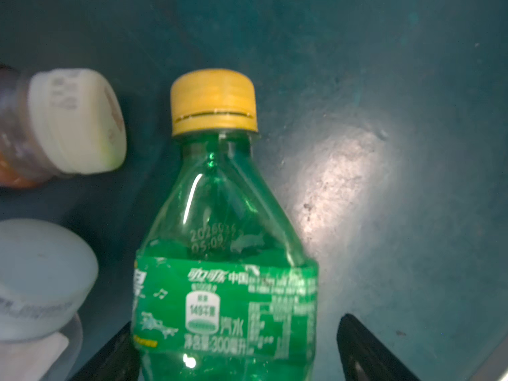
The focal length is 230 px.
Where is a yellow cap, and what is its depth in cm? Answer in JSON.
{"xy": [213, 100], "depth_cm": 7.8}
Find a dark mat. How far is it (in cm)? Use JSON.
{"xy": [407, 82], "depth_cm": 10.0}
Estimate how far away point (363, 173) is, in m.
0.108
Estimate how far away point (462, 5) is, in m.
0.094
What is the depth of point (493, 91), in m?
0.101
